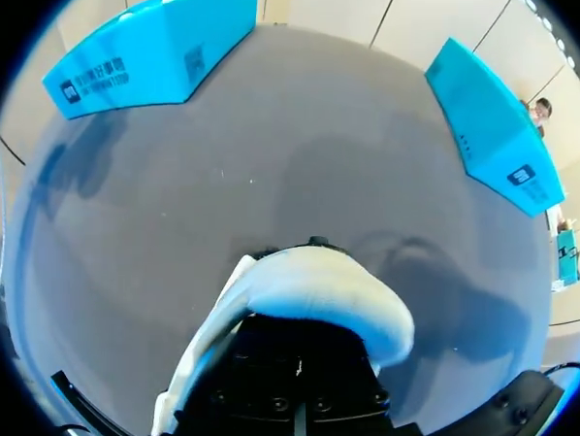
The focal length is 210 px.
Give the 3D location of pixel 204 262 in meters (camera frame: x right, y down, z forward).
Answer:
(-0.068, 0.035, 0.150)

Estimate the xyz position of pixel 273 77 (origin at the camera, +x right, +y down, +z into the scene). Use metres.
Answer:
(-0.024, -0.192, 0.230)

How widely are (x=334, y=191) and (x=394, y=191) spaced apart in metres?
0.068

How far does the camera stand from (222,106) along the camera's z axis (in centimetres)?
20.4

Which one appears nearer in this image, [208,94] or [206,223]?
[206,223]

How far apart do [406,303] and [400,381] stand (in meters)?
0.083

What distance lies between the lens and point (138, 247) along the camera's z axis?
0.477 ft

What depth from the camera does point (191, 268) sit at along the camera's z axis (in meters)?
0.147

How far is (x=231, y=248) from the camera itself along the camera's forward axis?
0.511 feet

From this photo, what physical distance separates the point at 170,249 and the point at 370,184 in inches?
7.58

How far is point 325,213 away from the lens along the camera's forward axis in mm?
173

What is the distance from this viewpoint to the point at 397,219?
17.9 centimetres

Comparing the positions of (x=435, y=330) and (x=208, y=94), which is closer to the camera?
(x=435, y=330)

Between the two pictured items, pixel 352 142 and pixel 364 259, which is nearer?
pixel 364 259

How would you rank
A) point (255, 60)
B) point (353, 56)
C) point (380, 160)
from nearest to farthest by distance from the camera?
point (380, 160) < point (255, 60) < point (353, 56)

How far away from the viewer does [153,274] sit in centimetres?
14.1

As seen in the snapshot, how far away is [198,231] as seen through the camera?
0.515 feet

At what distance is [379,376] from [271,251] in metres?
0.151

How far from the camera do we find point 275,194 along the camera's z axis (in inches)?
6.85

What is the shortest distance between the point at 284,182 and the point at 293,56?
0.243 m

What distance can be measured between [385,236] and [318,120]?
0.142 metres

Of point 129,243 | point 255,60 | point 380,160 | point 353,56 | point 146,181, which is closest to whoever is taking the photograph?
point 129,243

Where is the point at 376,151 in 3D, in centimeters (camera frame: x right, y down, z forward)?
(9.5, -7.4, 20.4)
